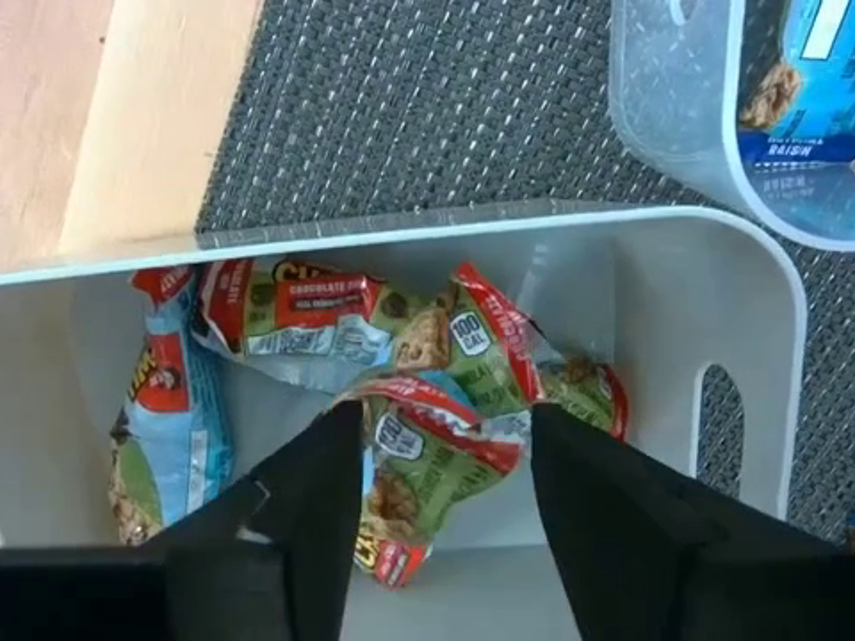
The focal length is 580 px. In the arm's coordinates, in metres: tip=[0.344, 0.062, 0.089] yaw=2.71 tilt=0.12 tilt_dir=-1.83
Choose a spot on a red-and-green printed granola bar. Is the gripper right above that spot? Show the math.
Red-and-green printed granola bar: pixel (426, 453)
Where the gripper would land: (443, 396)
Offset right in the image ~ -0.003 m
Offset up in the image ~ -0.012 m
Image right, in the arm's axes = (cos(yaw), sin(yaw)) = (cos(2.71), sin(2.71)) = (-0.908, 0.418)
Image up, in the arm's axes = (-sin(yaw), cos(yaw)) = (-0.418, -0.908)
Move = offset right * image right + offset up * image up = -0.003 * (-0.908, 0.418) + (-0.012) * (-0.418, -0.908) = (0.008, 0.010) m
Goal = tip + move = (0.344, 0.062) + (0.008, 0.010) = (0.352, 0.072) m
Length of the move = sqrt(0.008**2 + 0.010**2) = 0.013 m
Lined up (within 0.02 m)? 0.013 < 0.02, so yes
